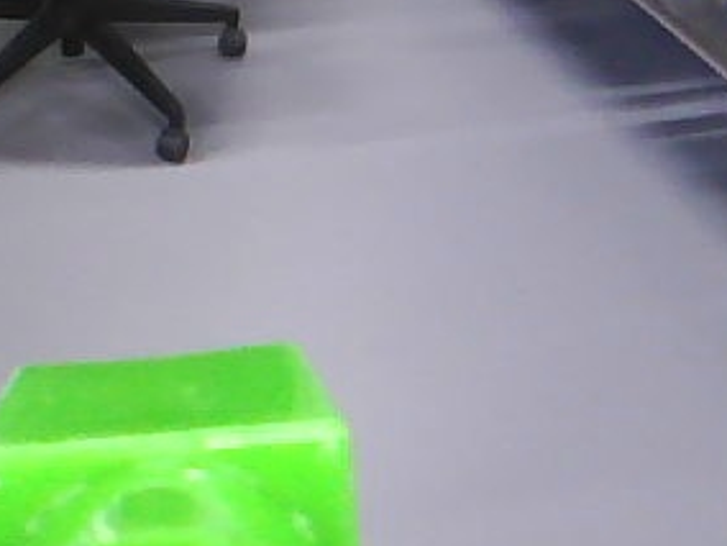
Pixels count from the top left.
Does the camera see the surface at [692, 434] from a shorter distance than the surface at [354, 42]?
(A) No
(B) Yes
B
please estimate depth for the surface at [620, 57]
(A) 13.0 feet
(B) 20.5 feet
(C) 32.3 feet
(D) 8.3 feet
D
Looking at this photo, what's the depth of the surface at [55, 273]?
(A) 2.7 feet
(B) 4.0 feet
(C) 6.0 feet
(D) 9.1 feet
C
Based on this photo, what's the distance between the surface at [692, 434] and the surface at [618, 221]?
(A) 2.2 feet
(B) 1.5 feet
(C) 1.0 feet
B
